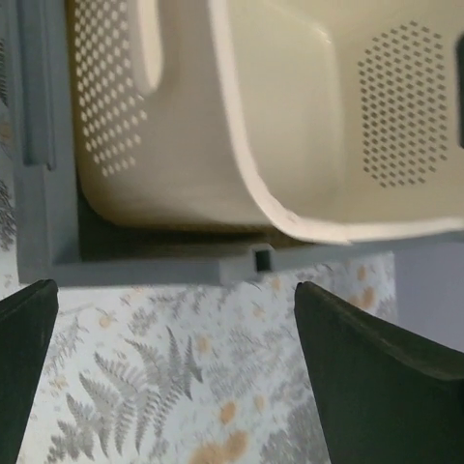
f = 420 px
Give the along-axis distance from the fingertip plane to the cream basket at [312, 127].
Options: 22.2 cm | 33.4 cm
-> 33.4 cm
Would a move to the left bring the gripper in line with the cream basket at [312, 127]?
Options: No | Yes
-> No
